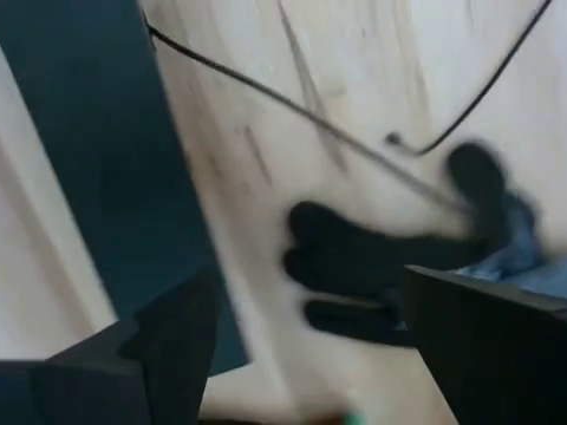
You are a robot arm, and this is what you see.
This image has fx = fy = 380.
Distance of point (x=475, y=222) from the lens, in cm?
24.3 cm
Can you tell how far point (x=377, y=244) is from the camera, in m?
0.217 m
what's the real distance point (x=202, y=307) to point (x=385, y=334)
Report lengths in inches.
7.2 in
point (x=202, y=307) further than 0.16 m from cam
no
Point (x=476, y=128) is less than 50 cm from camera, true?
yes
